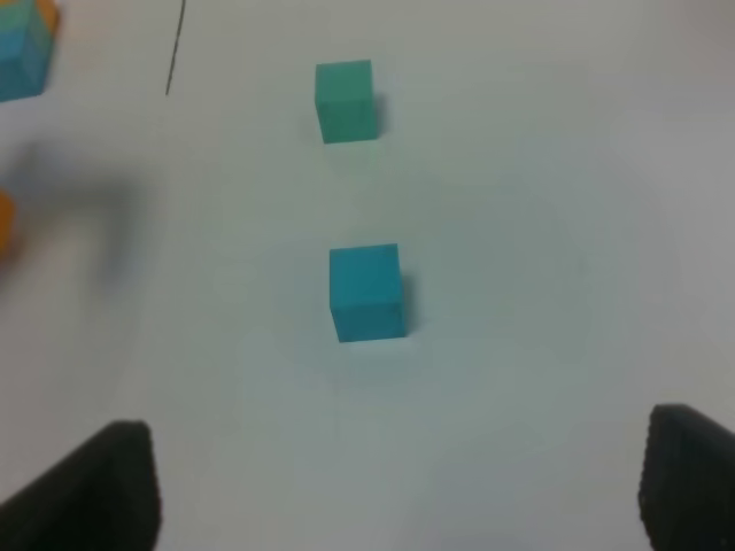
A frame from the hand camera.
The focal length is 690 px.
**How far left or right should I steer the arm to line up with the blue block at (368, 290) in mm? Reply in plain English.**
My estimate is 2 mm to the left.

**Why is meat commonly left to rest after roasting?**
Resting allows the juices to redistribute, so that the meat remains moist when it is carved.

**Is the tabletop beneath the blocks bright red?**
No, it is a pale grey or whitish colour.

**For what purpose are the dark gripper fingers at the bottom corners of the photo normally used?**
Grasping and holding objects

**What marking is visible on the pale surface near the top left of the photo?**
A thin dark line

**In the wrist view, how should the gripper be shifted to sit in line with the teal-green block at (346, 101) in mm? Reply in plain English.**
Adjust 16 mm to the left and 5 mm up.

